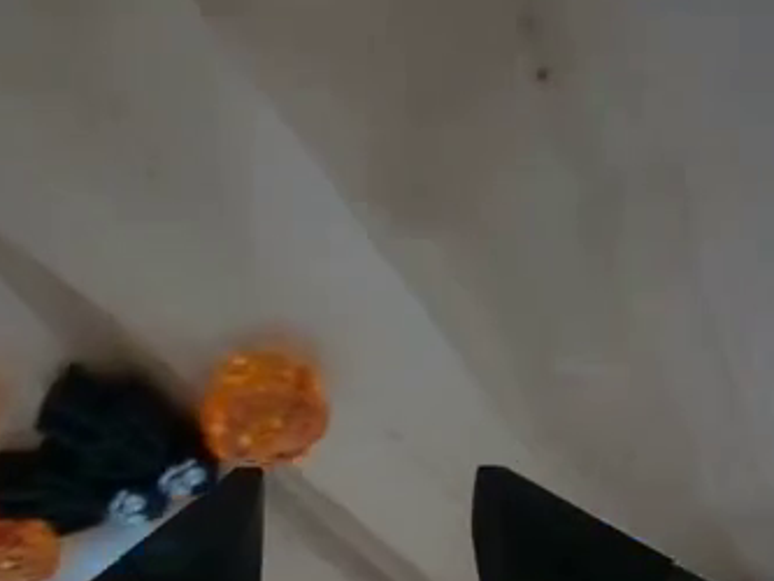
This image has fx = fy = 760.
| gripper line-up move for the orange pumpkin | left by 1.8 centimetres and up by 0.1 centimetres |
